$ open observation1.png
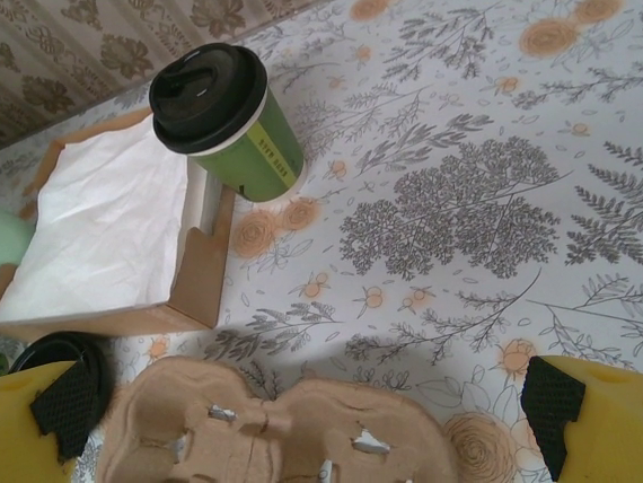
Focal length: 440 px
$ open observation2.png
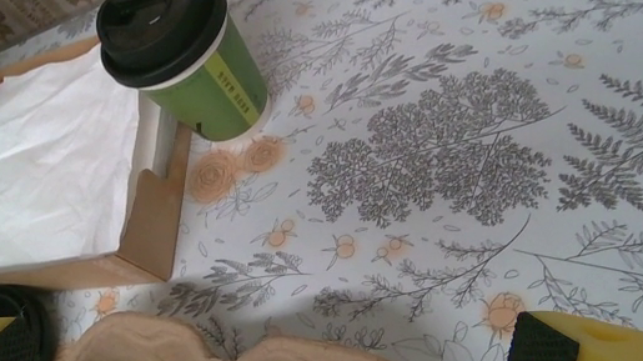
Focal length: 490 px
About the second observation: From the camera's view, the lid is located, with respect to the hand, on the left.
